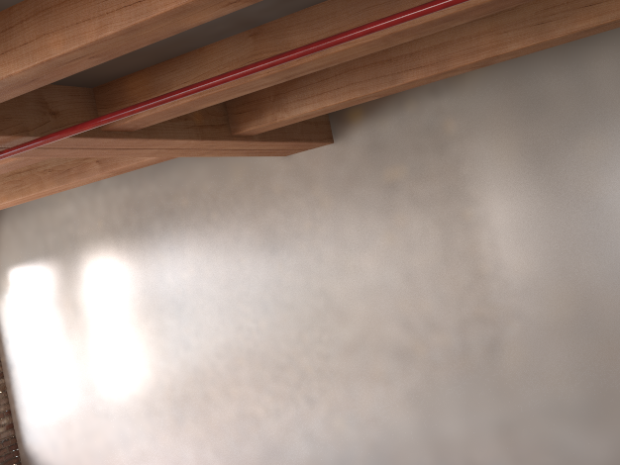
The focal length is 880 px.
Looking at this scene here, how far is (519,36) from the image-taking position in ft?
18.1

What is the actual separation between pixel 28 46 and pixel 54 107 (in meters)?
1.45

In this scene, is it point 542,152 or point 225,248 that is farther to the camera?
point 225,248

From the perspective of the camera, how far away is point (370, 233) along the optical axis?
798 centimetres

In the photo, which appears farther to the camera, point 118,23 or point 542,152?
point 542,152

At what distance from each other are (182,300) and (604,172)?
4261 millimetres

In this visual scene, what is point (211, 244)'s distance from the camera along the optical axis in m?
8.79

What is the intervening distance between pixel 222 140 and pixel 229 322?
2.82 meters

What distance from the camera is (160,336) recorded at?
9175 millimetres

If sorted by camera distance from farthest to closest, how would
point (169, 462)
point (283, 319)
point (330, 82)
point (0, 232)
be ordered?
point (0, 232) > point (169, 462) > point (283, 319) > point (330, 82)

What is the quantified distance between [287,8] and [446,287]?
12.6 ft

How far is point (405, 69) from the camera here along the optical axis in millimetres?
5870

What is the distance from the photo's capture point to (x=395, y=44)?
181 inches

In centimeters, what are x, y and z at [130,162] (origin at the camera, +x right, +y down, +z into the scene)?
(-145, -56, 699)

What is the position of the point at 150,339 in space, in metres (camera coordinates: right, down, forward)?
(-1.71, 1.15, 9.24)

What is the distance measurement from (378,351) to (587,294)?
1.89 meters

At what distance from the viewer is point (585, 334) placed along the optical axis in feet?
23.6

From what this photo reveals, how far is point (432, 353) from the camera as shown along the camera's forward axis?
780 cm

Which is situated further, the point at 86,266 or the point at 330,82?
the point at 86,266

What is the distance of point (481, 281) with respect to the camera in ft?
24.8

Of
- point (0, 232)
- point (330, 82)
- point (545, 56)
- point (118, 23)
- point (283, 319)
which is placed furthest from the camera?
point (0, 232)

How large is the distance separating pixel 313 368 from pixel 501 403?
1.78 meters

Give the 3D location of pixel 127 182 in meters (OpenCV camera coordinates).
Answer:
(-1.94, -0.53, 9.22)
